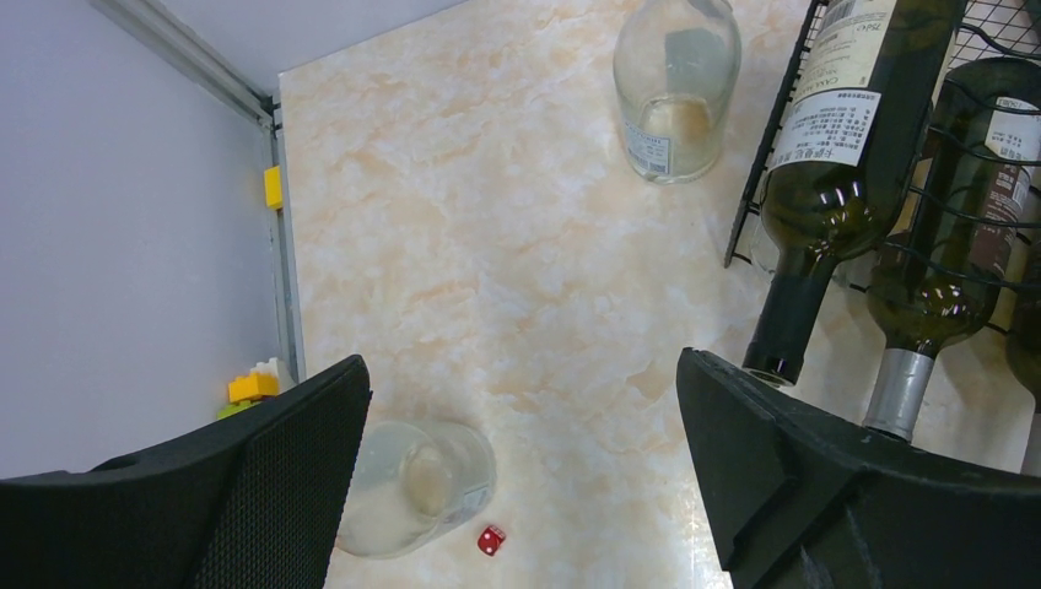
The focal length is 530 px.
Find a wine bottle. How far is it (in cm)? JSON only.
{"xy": [847, 146], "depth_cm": 28.0}
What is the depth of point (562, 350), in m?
0.476
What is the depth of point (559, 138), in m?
0.529
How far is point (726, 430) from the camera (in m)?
0.115
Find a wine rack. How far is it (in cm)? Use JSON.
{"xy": [999, 31], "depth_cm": 45.4}
